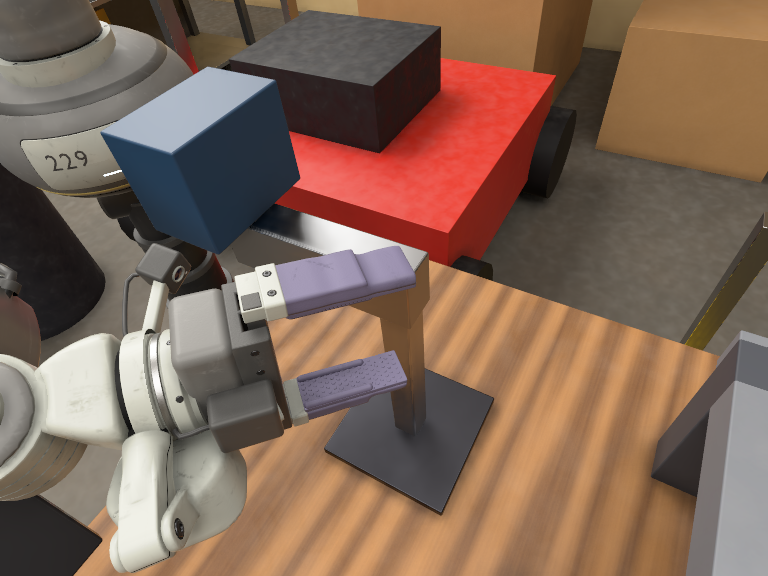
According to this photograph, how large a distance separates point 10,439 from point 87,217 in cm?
240.1

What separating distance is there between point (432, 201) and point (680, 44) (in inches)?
51.95

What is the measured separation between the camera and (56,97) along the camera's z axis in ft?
2.201

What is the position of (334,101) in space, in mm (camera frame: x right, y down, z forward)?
(-151, -568, 1464)

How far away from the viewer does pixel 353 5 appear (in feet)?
11.880

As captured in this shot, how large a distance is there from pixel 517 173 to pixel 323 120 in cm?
71.3

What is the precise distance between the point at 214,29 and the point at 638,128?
10.635 ft

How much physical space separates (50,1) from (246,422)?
683mm

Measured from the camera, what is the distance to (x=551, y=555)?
0.504 metres

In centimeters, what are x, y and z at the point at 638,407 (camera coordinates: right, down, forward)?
(32.0, 15.0, 60.5)

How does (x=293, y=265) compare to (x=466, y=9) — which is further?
(x=466, y=9)

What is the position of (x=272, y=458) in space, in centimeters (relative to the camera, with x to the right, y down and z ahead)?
(-13.9, 21.3, 59.9)

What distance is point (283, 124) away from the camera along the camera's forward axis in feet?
1.401

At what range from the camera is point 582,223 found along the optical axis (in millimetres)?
1958

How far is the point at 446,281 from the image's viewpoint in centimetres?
77.3

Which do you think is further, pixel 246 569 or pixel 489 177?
pixel 489 177

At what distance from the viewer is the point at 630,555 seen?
0.498 m

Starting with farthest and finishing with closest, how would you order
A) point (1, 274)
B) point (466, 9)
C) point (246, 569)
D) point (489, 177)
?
point (466, 9)
point (489, 177)
point (246, 569)
point (1, 274)

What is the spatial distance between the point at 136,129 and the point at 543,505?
1.784ft

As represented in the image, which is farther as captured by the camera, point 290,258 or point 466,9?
point 466,9

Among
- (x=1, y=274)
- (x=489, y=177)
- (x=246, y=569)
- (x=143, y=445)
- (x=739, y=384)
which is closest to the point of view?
(x=143, y=445)

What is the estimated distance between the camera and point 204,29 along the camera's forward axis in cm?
379.3

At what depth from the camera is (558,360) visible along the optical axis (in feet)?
2.163
